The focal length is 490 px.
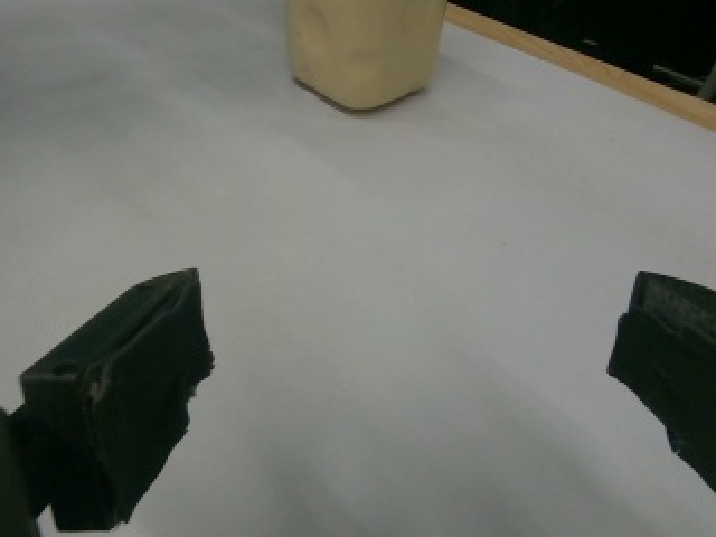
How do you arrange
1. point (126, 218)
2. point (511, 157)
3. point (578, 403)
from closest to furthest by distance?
point (578, 403) < point (126, 218) < point (511, 157)

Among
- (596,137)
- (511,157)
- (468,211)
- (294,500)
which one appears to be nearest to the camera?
(294,500)

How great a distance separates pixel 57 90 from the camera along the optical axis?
31.5 cm

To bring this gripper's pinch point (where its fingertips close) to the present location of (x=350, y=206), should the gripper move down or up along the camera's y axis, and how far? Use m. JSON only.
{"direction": "up", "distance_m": 0.039}

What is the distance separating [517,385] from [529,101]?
0.784 feet

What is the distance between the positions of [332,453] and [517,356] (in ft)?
0.28

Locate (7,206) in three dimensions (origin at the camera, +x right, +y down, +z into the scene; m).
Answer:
(-0.172, -0.030, 0.239)

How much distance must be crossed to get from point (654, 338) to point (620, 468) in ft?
0.38

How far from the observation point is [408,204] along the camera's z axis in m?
0.26

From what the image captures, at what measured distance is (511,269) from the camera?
0.758 feet

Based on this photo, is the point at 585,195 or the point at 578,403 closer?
the point at 578,403

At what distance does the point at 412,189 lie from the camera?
0.885 ft

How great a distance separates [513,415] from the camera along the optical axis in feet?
0.59

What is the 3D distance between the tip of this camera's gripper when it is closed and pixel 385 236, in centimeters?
13.1

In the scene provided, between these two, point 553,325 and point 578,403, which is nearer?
point 578,403

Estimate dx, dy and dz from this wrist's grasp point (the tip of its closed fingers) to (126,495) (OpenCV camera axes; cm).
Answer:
(-4.1, 2.5, -4.6)

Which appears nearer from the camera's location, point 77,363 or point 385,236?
point 77,363

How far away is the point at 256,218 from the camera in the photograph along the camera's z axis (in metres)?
0.24

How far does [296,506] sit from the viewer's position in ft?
0.50

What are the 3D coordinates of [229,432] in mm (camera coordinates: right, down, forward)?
(-44, 57, 168)

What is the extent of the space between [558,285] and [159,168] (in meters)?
0.21

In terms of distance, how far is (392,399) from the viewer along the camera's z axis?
181mm

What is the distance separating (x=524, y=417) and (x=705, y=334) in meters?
0.12

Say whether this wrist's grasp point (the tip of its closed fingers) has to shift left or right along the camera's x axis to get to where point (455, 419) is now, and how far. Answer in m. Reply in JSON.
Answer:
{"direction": "right", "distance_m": 0.026}

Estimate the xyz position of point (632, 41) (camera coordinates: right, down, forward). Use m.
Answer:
(0.879, -0.728, 1.539)

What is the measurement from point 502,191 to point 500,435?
5.76 inches

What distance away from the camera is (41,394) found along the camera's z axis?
0.196 feet
